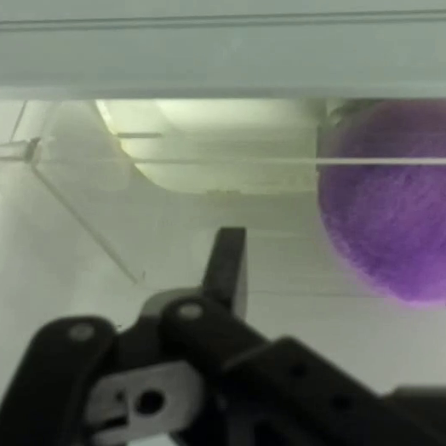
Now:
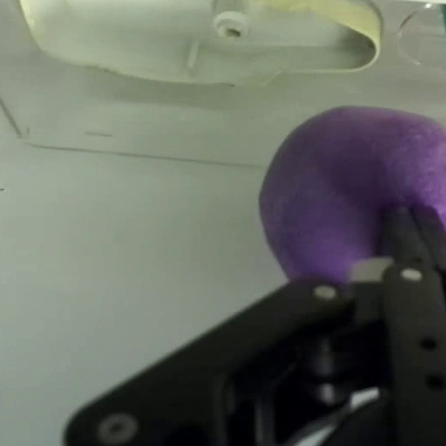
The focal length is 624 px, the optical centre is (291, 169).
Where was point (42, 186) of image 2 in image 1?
hidden
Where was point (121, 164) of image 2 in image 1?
hidden
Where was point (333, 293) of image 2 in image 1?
on the gripper
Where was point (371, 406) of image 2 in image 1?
on the gripper
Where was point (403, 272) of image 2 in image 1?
on the gripper
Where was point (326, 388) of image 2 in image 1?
on the gripper
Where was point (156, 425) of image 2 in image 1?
on the gripper
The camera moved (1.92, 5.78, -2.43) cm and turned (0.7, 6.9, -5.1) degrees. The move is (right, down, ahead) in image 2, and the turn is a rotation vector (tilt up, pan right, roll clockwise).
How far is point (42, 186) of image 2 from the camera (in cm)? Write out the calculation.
In image 1: hidden, so can't triangulate
Depth ≈ 29.7 cm
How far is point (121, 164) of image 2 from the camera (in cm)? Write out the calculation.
In image 1: hidden, so can't triangulate
Depth ≈ 29.9 cm
